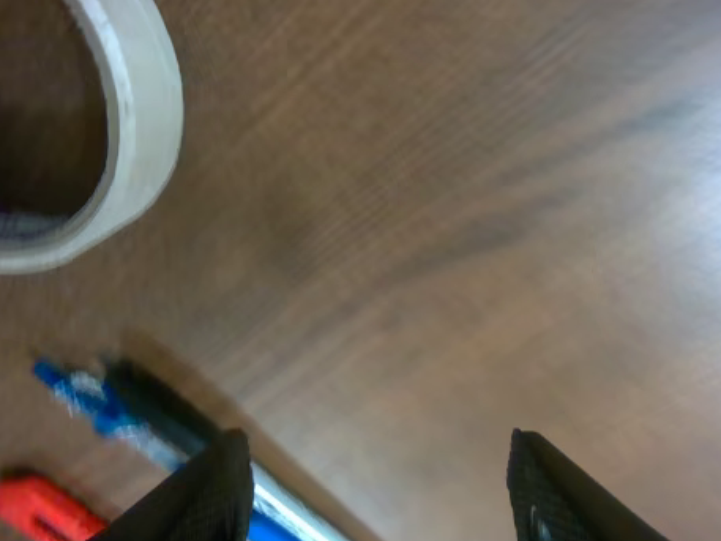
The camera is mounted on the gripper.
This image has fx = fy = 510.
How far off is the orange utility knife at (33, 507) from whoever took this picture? 8.1 inches
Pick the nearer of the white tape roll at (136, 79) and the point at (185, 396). The white tape roll at (136, 79)
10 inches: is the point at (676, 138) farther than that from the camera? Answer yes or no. No
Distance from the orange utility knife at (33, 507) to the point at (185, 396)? 3.4 inches
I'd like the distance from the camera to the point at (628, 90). 5.0 inches
